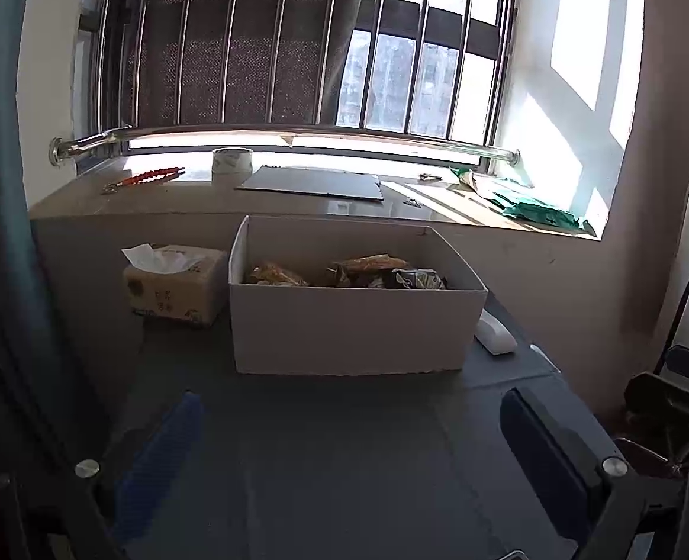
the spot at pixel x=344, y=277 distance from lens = 20in
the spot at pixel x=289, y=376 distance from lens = 16in
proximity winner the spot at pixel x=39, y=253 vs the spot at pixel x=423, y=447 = the spot at pixel x=423, y=447
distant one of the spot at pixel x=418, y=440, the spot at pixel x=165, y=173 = the spot at pixel x=165, y=173
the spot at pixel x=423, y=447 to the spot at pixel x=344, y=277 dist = 10in
